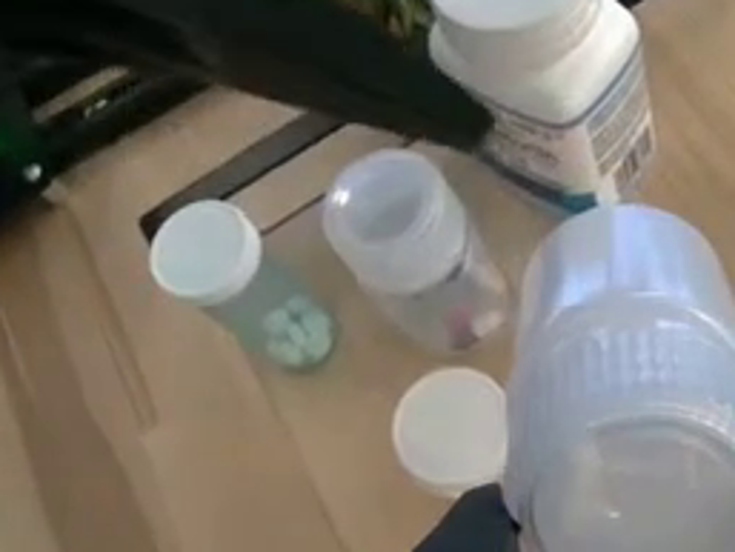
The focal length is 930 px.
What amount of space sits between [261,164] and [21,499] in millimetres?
249

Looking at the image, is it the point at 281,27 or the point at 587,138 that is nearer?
the point at 281,27

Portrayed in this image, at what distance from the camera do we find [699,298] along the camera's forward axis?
0.365 feet

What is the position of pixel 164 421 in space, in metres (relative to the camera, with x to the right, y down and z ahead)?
(-0.096, 0.072, 0.475)

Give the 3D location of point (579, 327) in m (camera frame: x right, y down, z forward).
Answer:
(0.025, 0.006, 0.106)

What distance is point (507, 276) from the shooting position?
0.912ft

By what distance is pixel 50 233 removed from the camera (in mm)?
552

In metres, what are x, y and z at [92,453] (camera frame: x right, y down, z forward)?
(-0.131, 0.088, 0.480)

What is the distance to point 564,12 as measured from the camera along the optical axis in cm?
21.4

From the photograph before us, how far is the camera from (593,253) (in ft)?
0.418

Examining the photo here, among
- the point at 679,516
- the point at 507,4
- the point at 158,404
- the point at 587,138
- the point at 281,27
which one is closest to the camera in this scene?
the point at 679,516

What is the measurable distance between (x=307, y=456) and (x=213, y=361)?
0.702 ft

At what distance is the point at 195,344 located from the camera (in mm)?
488

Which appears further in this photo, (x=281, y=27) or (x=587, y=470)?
(x=281, y=27)

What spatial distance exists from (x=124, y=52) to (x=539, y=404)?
7.4 cm

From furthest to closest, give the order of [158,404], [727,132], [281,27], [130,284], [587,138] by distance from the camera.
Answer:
[130,284]
[158,404]
[727,132]
[587,138]
[281,27]

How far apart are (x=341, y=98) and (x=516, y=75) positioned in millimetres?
105

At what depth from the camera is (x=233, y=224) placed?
9.51 inches

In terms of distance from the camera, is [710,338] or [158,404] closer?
[710,338]

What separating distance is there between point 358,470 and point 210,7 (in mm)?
171

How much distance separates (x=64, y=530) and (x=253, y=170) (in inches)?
9.18

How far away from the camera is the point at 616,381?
0.310 feet

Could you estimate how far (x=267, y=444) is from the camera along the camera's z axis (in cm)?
44.9
